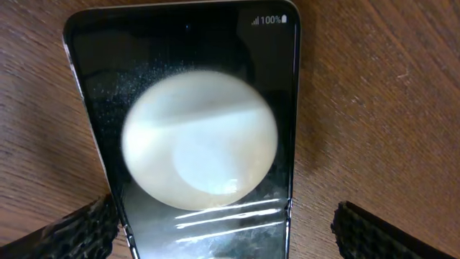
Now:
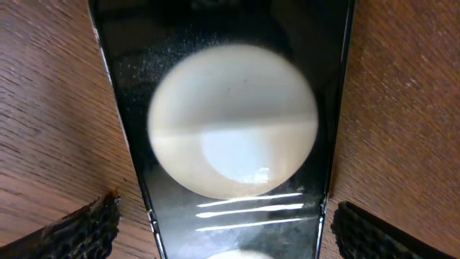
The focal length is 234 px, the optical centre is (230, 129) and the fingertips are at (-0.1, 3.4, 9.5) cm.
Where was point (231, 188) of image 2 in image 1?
[202, 199]
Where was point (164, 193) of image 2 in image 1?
[139, 208]
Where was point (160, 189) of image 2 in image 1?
[135, 204]
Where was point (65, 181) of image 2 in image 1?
[38, 202]
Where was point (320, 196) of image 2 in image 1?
[285, 201]
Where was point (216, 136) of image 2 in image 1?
[187, 149]
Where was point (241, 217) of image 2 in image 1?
[214, 226]
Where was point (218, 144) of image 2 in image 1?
[188, 159]
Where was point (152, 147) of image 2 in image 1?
[126, 165]
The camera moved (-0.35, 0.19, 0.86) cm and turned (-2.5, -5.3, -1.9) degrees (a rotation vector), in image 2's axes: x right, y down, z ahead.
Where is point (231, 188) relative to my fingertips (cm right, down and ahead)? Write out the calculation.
Same point in image 1: (202, 199)
Lens distortion: small
Without the rotation = (202, 199) rotated by (2.5, 5.3, 1.9) degrees = (222, 187)
Parallax in x = 222 − 231 = -9 px, too small to triangulate
Estimated depth ≈ 8.7 cm
Right of the camera = (x − centre x) × depth / focal length = (231 − 230) × 8.7 / 234 = 0.0 cm
Down from the camera = (y − centre y) × depth / focal length = (188 − 129) × 8.7 / 234 = 2.2 cm
From the fingertips = (right, down, depth) − fingertips = (0.0, 2.2, 8.7) − (-0.1, 3.4, 9.5) = (0.1, -1.2, -0.8) cm
Between the fingers? maybe
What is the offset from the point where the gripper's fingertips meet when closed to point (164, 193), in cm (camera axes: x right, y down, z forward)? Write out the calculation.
Same point in image 1: (139, 208)
Lens distortion: small
Without the rotation = (139, 208) rotated by (2.5, 5.3, 1.9) degrees = (162, 192)
Parallax in x = 162 − 164 = -2 px, too small to triangulate
Estimated depth ≈ 8.8 cm
Right of the camera = (x − centre x) × depth / focal length = (164 − 230) × 8.8 / 234 = -2.5 cm
Down from the camera = (y − centre y) × depth / focal length = (193 − 129) × 8.8 / 234 = 2.4 cm
From the fingertips = (right, down, depth) − fingertips = (-2.5, 2.4, 8.8) − (-0.1, 3.4, 9.5) = (-2.4, -1.0, -0.7) cm
Between the fingers? maybe
